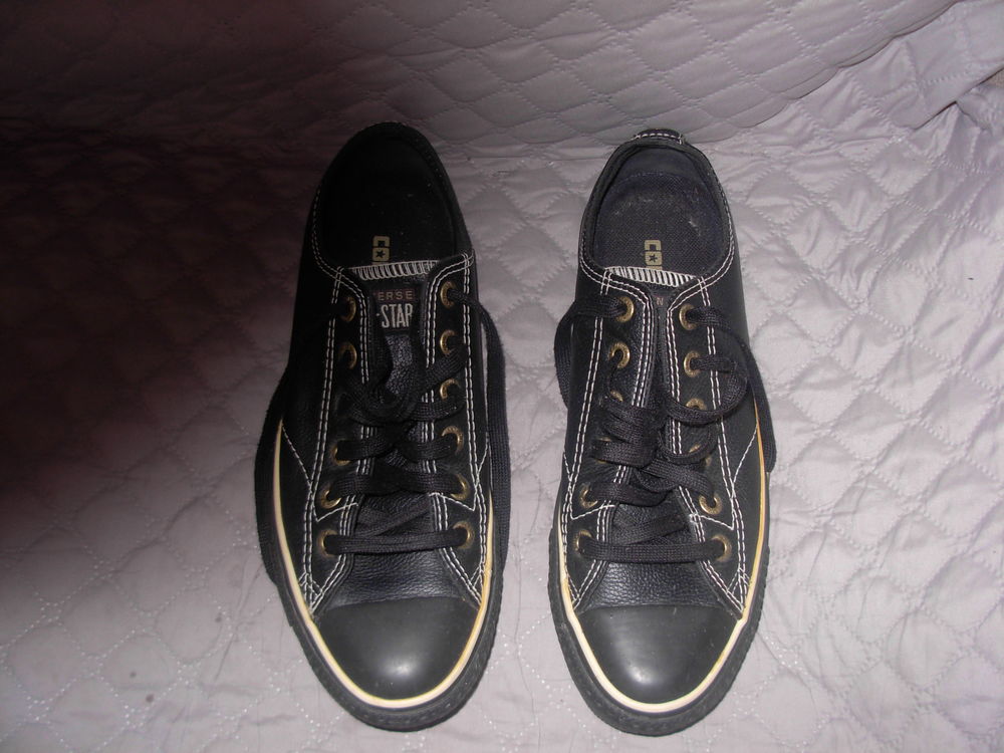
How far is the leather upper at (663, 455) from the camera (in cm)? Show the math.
Edge pixels: (663, 128), (663, 713)
Physical span across the line of sight ≈ 27.9 cm
Apparent span = 713 − 128 = 585 px
Focal length ≈ 1100 px
Distance = focal length × physical span / apparent span = 1100 × 27.9 / 585 = 52.5 cm
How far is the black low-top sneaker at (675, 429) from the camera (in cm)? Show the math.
Edge pixels: (675, 131), (652, 735)
Physical span across the line of sight ≈ 28.9 cm
Apparent span = √((675 − 652)² + (735 − 131)²) = 604 px
Distance = focal length × physical span / apparent span = 1100 × 28.9 / 604 = 52.6 cm
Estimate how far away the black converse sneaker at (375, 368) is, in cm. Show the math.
Edge pixels: (368, 127), (410, 601)
Physical span across the line of sight ≈ 22.8 cm
Apparent span = √((410 − 368)² + (601 − 127)²) = 476 px
Distance = focal length × physical span / apparent span = 1100 × 22.8 / 476 = 52.7 cm
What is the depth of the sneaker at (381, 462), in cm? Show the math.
Edge pixels: (385, 121), (385, 730)
Physical span across the line of sight ≈ 29.1 cm
Apparent span = 730 − 121 = 609 px
Distance = focal length × physical span / apparent span = 1100 × 29.1 / 609 = 52.6 cm
